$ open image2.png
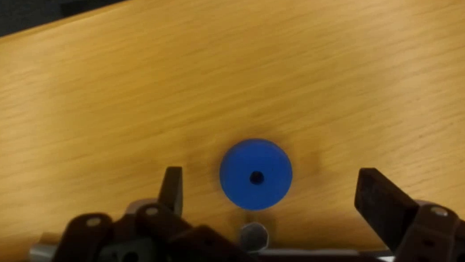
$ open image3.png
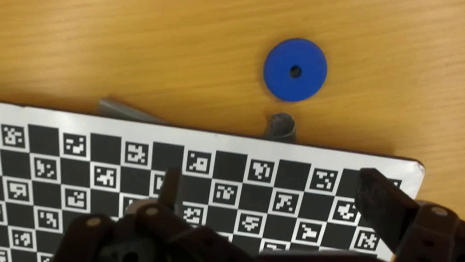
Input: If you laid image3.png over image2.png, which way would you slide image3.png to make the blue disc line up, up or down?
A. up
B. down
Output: B
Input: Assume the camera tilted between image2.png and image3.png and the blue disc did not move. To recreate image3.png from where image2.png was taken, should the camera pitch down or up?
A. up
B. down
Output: B
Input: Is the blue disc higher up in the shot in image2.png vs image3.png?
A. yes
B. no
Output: B
